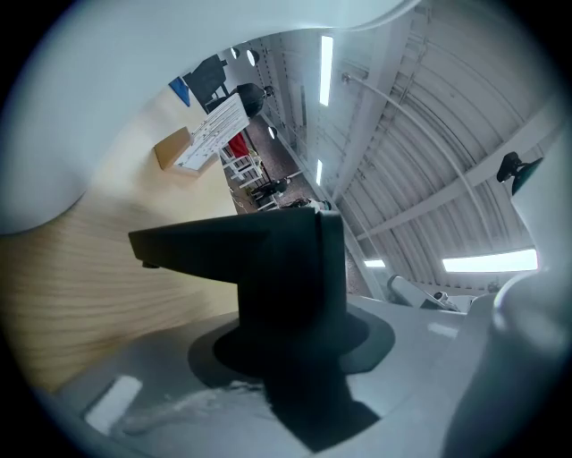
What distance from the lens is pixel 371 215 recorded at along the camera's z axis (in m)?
3.49

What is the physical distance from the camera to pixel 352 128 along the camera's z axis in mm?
2440

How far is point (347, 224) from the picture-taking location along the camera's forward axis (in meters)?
4.85

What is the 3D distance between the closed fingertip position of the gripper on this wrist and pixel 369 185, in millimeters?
3661

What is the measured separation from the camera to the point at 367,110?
147.7cm

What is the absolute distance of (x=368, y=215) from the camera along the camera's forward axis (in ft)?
11.87

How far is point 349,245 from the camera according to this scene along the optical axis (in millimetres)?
4653

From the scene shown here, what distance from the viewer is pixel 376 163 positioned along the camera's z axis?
7.772 ft

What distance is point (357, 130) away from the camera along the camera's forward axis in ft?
6.32

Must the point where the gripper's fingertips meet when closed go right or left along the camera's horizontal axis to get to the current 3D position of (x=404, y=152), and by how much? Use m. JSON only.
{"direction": "right", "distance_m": 1.872}

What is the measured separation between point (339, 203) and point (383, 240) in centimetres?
224.3

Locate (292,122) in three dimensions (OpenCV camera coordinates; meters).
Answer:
(0.170, -4.041, 4.497)

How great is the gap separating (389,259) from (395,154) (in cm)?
304.3

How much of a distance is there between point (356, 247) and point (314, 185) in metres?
2.83

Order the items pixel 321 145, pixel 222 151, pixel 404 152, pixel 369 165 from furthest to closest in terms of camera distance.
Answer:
pixel 321 145
pixel 222 151
pixel 369 165
pixel 404 152

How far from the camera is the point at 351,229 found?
4865 mm

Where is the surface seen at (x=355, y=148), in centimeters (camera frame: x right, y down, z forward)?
(131.4, -152.9, 228.0)

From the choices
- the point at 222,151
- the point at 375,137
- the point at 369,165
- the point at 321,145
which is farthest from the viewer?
the point at 321,145

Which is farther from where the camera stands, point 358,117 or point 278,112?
point 278,112

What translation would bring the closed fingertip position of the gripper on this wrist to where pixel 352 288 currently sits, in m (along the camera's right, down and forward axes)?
(2.350, 2.253, 4.312)

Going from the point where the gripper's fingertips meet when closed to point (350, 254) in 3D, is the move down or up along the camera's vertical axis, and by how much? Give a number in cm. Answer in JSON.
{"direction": "down", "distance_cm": 98.8}

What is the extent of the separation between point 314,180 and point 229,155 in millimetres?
3182

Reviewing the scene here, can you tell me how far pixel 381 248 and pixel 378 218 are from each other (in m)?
1.08

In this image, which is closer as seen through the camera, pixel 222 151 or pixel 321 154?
pixel 222 151

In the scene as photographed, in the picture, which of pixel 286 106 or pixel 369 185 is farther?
pixel 286 106

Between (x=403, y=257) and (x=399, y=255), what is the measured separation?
16.0cm

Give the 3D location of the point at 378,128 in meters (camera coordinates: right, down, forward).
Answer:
(1.609, -1.742, 1.829)
